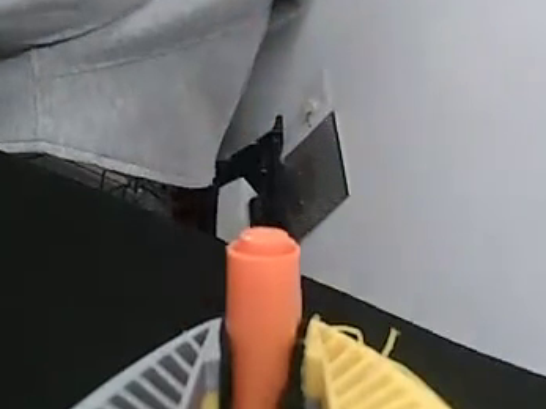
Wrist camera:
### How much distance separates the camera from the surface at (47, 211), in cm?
roughly 52.7 cm

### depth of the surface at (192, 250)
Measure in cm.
roughly 58.7 cm

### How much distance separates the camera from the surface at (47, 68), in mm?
roughly 633 mm

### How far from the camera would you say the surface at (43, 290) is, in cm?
roughly 48.7 cm

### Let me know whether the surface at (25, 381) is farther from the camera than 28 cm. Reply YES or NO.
YES

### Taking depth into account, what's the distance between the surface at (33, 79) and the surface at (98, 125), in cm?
roughly 6.8 cm

